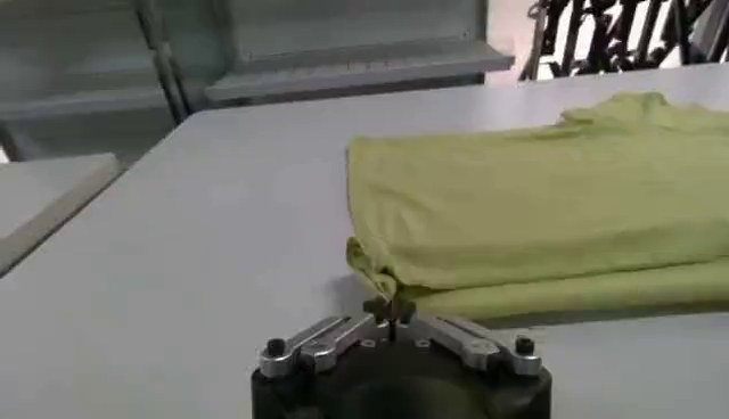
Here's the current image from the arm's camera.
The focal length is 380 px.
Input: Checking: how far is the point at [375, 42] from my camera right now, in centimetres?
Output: Around 138.2 cm.
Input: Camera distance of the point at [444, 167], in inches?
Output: Around 15.4 in.
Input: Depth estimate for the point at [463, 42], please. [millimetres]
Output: Around 1297 mm.
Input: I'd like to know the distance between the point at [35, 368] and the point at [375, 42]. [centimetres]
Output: Around 138.7 cm.
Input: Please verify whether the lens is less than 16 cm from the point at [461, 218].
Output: No.
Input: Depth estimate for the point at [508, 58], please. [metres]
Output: Around 1.078 m.
